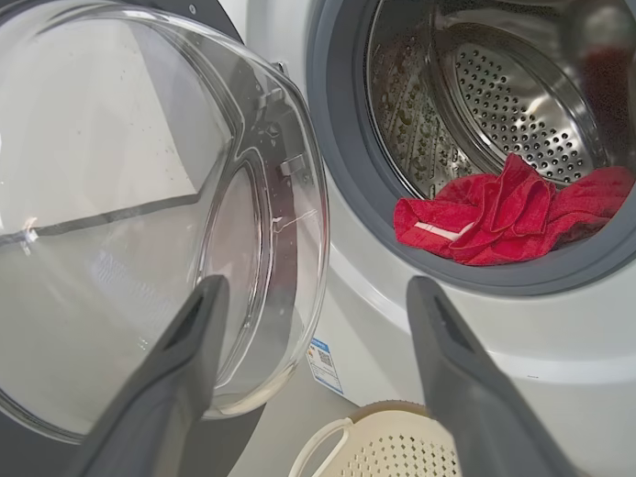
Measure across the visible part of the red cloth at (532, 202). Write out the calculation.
Physical span ≈ 18.9 cm
Edge pixels: (421, 248), (620, 167)
Span in the image = sqrt((620 - 421)^2 + (248 - 167)^2) = 215 px
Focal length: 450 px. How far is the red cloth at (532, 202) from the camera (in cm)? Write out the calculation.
Depth = focal length * physical span / span in the image = 450 * 18.9 / 215 = 39.6 cm
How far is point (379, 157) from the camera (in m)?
0.487
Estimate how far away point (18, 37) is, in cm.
20.3
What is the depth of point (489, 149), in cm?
64.0
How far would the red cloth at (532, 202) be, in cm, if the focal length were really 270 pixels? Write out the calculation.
Depth = focal length * physical span / span in the image = 270 * 18.9 / 215 = 23.7 cm
